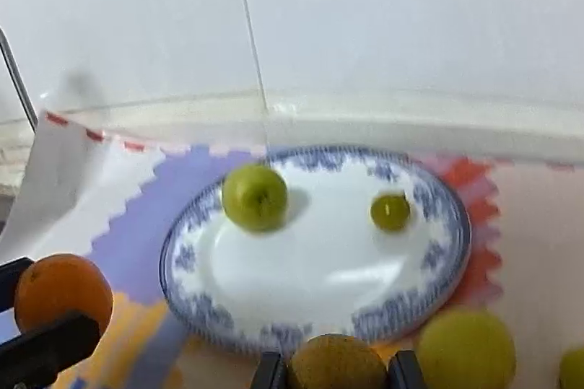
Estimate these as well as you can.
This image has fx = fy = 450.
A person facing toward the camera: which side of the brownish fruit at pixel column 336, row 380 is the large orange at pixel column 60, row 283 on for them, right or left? right
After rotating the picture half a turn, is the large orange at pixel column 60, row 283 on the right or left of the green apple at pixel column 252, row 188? right
